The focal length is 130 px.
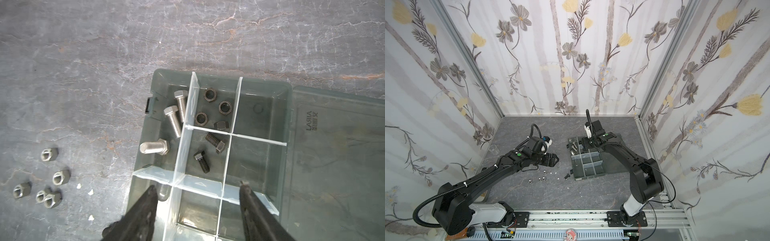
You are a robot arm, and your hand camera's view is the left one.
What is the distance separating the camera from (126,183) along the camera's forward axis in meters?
0.244

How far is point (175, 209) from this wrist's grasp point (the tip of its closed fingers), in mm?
131

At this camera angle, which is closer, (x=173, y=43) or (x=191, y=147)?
(x=191, y=147)

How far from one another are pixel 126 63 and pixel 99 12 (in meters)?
0.147

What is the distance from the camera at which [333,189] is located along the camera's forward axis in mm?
189

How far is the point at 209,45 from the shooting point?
0.823 feet

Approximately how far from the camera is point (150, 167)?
21.8 centimetres

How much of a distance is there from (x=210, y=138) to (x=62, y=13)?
45.4cm

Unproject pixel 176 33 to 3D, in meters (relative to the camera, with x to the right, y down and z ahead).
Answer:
(-0.038, -0.154, 0.267)

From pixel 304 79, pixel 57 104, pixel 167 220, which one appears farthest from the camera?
pixel 57 104

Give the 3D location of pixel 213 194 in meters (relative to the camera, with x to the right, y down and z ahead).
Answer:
(0.023, 0.088, 0.166)

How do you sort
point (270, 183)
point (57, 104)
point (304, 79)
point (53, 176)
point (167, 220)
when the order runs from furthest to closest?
point (57, 104)
point (53, 176)
point (304, 79)
point (270, 183)
point (167, 220)

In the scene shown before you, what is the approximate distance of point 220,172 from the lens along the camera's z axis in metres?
0.215

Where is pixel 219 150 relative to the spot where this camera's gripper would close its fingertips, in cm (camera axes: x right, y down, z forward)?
(3.5, -0.4, 10.4)

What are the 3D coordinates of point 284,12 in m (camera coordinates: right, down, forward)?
(0.156, -0.170, 0.236)

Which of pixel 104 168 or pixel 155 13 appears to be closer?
pixel 104 168

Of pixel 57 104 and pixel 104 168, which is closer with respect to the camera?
pixel 104 168

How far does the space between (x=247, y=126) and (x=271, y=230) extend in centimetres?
16.6

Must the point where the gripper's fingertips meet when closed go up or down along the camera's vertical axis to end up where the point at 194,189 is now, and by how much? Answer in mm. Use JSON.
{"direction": "down", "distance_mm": 33}

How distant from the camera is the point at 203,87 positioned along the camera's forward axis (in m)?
0.228

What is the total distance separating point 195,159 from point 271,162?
0.112 meters

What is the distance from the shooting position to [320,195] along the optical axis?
19.1 cm

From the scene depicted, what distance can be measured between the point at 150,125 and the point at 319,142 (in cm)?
25.3

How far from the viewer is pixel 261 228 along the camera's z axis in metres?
0.069

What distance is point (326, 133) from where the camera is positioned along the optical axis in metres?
0.199

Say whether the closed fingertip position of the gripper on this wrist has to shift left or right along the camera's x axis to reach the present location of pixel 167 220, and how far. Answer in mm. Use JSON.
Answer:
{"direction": "left", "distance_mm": 36}

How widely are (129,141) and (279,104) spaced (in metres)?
0.259
